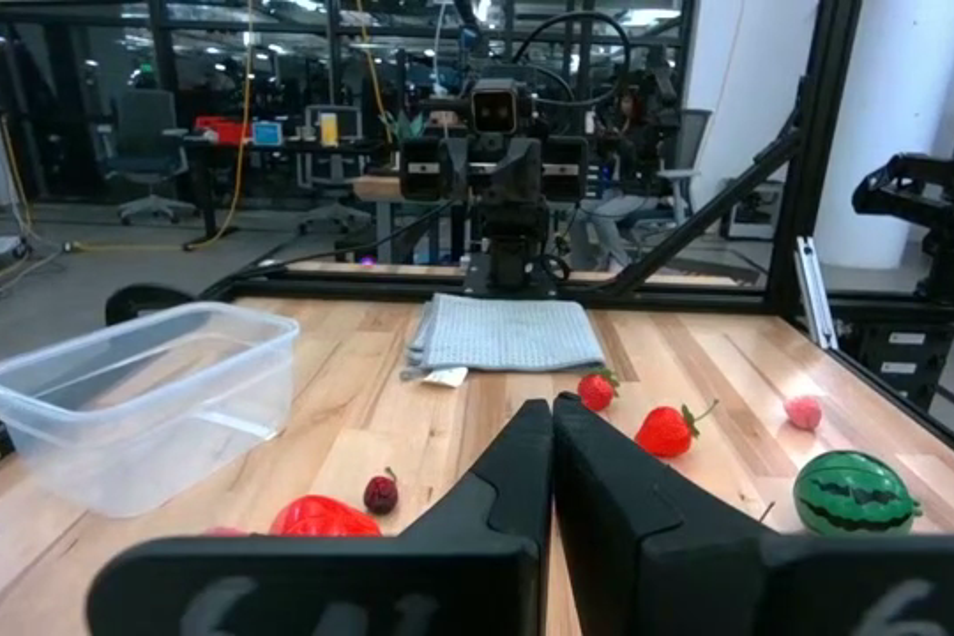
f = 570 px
How far is the strawberry seen at (668, 431) from where the picture was taken?
A. 43.2 cm B. 74.6 cm
A
In the photo, does the small red fruit seen at (380, 493) appear to the left of the hand?
A. No B. Yes
B
Is the strawberry seen at (668, 431) left or right of the gripper, and by how much?
A. 12.0 cm to the left B. 12.0 cm to the right
B
find the forward offset of the small red fruit seen at (380, 493) from the fingertips along the approach axis
A. 21.5 cm B. 10.5 cm
A
